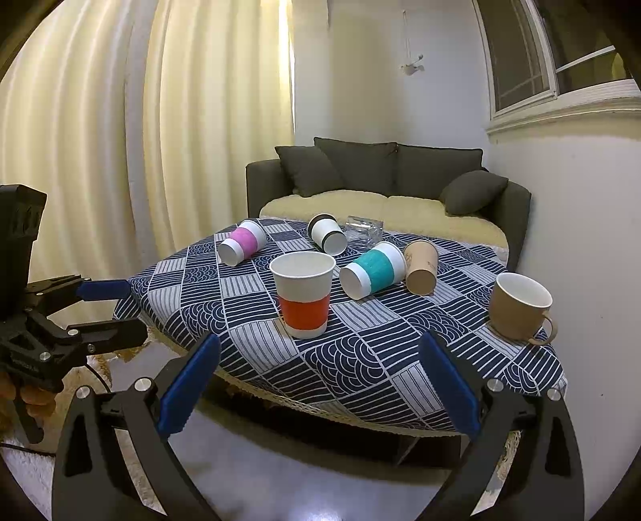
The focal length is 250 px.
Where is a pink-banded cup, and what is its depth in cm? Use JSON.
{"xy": [241, 242], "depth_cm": 47.3}
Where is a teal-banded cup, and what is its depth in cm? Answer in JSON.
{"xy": [373, 269], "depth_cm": 35.4}
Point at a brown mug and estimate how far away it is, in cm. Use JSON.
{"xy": [520, 307], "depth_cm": 22.9}
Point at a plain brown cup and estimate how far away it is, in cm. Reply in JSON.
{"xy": [421, 266], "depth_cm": 36.1}
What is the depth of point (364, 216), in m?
0.995
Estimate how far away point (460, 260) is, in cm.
50.0
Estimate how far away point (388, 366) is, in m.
0.247
